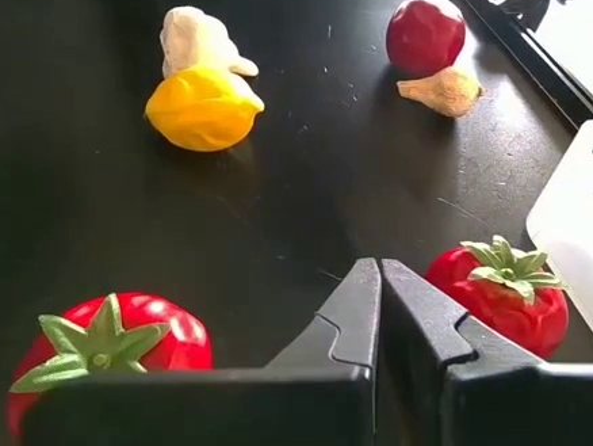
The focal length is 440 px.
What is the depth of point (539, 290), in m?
0.198
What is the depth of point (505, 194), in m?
0.325
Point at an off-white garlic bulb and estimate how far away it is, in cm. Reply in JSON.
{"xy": [195, 39], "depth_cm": 28.6}
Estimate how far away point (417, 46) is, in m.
0.362
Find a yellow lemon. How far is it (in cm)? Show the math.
Position in the image: (205, 106)
Edges: (163, 81), (245, 135)
Apparent size = sqrt((245 - 163)**2 + (135 - 81)**2) = 98 px
Real size ~ 5.9 cm
Depth = focal length * real size / apparent size = 440 * 5.9 / 98 = 26.5 cm
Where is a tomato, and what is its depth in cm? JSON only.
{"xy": [490, 275], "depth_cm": 19.6}
